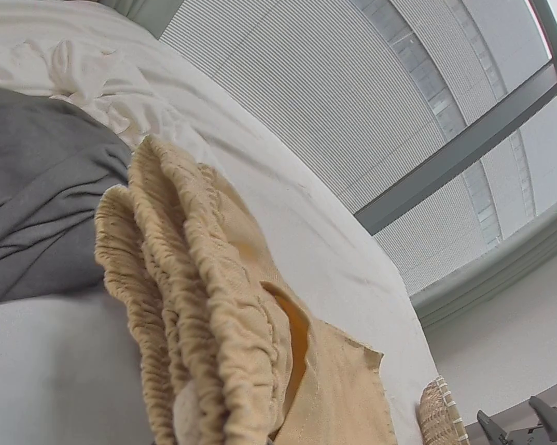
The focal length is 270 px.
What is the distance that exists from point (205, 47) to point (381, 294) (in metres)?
1.124

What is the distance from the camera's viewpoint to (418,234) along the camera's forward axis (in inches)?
65.14

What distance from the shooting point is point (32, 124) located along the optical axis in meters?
0.128

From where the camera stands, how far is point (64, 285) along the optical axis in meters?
0.104

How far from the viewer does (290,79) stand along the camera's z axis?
1.146m

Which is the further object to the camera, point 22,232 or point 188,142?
point 188,142

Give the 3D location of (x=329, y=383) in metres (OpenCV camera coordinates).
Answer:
(0.057, 0.152, 0.237)

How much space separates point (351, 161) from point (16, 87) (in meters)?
1.416

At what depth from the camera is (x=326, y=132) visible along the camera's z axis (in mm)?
1316

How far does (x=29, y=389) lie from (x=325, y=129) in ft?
4.534

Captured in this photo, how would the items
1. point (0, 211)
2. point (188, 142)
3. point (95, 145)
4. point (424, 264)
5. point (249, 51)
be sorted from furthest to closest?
point (424, 264) → point (249, 51) → point (188, 142) → point (95, 145) → point (0, 211)

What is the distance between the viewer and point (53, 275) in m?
0.101

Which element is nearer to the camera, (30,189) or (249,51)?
(30,189)

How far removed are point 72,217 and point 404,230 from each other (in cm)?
172.2

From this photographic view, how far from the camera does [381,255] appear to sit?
136.6 cm

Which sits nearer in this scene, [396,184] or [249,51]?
[249,51]

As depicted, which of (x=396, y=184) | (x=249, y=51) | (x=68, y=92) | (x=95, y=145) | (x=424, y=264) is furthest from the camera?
(x=424, y=264)

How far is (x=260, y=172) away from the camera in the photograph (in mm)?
561

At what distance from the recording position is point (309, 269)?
17.74 inches

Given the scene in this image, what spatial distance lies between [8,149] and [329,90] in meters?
1.288

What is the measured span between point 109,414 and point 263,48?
1.298 metres

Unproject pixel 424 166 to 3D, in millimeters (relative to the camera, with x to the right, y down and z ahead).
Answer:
(790, -326, 1454)

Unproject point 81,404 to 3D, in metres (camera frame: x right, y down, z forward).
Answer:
(-0.087, 0.080, 0.080)
